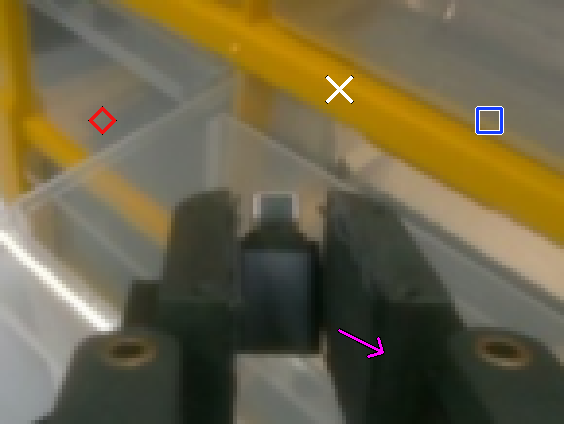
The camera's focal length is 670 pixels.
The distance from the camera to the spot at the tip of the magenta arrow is 3 inches.
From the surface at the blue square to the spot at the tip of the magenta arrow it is 4 inches.
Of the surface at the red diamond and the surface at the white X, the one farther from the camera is the surface at the red diamond.
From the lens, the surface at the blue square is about 6 inches away.
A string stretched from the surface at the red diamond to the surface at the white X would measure 5 inches.
